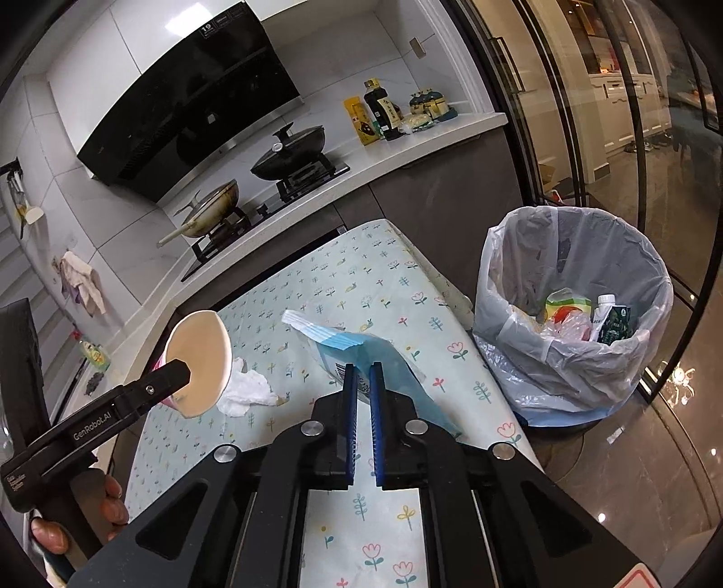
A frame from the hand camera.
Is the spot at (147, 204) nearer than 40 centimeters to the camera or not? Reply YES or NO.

NO

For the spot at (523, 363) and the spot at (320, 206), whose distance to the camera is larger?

The spot at (320, 206)

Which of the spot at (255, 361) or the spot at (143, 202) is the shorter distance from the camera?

The spot at (255, 361)

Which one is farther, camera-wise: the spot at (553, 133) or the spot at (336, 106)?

The spot at (336, 106)

